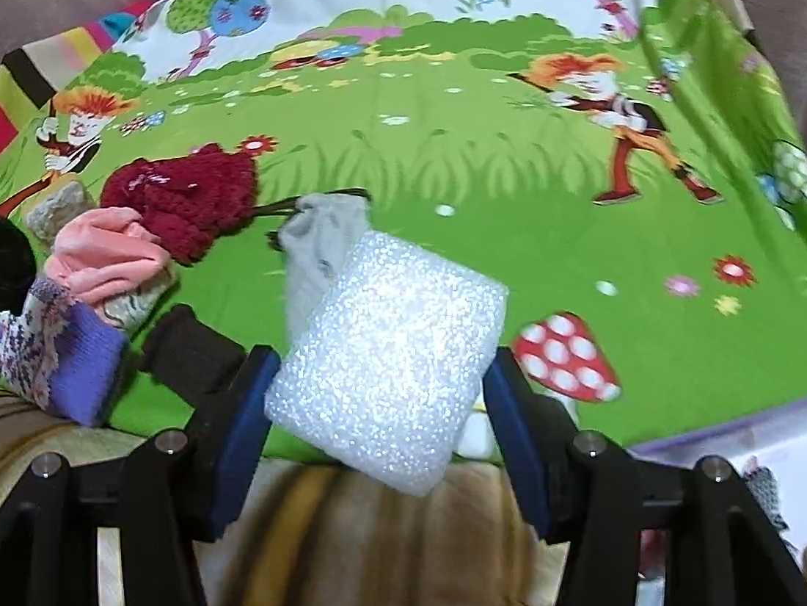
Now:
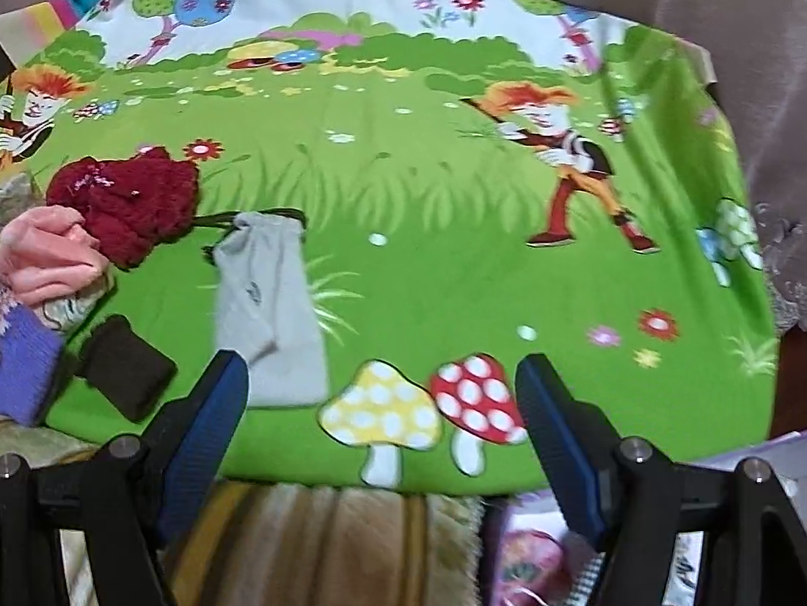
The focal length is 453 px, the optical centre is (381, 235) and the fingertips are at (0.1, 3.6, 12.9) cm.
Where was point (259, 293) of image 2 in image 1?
[331, 270]
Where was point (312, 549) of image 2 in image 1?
[409, 529]
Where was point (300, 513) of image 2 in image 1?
[393, 493]
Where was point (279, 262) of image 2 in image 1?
[347, 238]
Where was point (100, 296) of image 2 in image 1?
[163, 291]
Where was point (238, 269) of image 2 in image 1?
[306, 249]
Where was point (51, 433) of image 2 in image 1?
[116, 432]
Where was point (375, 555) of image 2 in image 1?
[477, 531]
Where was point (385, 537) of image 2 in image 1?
[486, 511]
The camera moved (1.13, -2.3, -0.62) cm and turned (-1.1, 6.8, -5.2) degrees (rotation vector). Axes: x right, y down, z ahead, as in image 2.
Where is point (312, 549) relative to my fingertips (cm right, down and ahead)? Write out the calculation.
In image 1: (409, 529)
Lens distortion: too large to triangulate
Depth ≈ 14.8 cm
Right of the camera ≈ -2.8 cm
Down from the camera ≈ 12.6 cm
From the fingertips = (right, down, depth) - fingertips = (-2.8, 12.6, 14.8) - (0.1, 3.6, 12.9) = (-2.9, 9.0, 1.9) cm
Between the fingers? no
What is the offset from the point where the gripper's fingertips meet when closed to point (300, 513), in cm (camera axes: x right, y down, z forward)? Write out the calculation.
In image 1: (393, 493)
Lens distortion: too large to triangulate
Depth ≈ 16.8 cm
Right of the camera ≈ -3.6 cm
Down from the camera ≈ 12.2 cm
From the fingertips = (right, down, depth) - fingertips = (-3.6, 12.2, 16.8) - (0.1, 3.6, 12.9) = (-3.7, 8.6, 3.9) cm
Between the fingers? no
